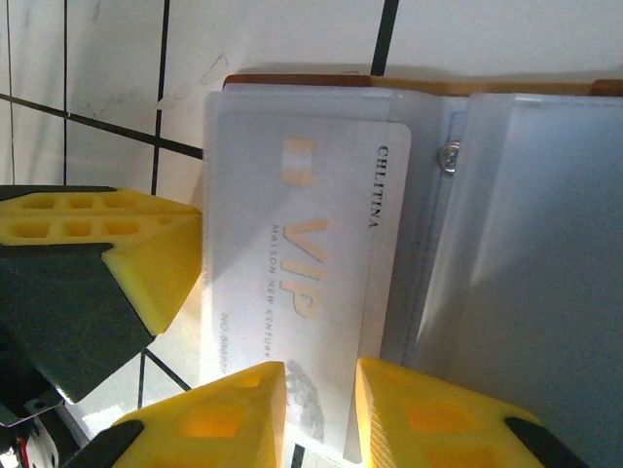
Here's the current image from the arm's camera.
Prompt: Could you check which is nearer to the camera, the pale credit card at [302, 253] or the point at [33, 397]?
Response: the pale credit card at [302, 253]

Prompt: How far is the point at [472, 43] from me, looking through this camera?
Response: About 81 millimetres from the camera.

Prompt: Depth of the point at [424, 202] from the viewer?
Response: 88 millimetres.

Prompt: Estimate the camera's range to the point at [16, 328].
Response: Its depth is about 101 millimetres.

